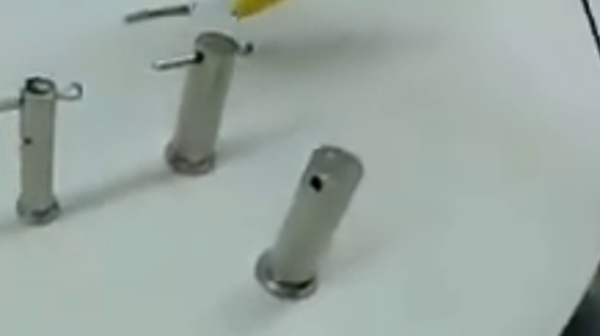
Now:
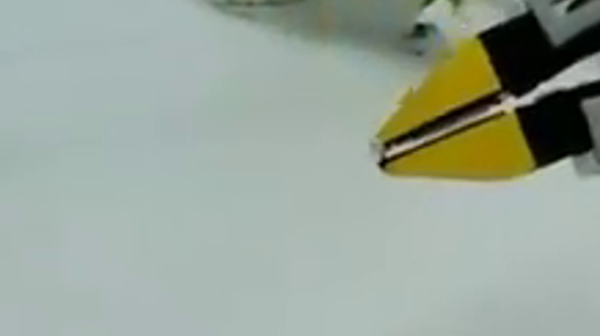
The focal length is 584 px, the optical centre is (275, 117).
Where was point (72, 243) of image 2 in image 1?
[108, 10]
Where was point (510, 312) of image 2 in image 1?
[513, 107]
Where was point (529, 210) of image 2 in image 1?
[547, 44]
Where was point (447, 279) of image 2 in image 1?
[453, 73]
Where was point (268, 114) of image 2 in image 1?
out of view
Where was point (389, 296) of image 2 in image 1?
[393, 72]
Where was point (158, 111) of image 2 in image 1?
out of view
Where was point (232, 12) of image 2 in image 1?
out of view
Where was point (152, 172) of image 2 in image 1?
out of view
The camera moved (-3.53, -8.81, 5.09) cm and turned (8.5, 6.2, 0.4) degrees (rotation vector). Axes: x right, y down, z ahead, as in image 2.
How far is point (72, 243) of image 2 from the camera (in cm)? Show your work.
Match in image 1: (108, 10)
Lens distortion: too large to triangulate
Depth ≈ 31.7 cm
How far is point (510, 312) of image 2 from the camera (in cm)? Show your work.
Match in image 1: (513, 107)
Lens distortion: too large to triangulate
Depth ≈ 39.0 cm
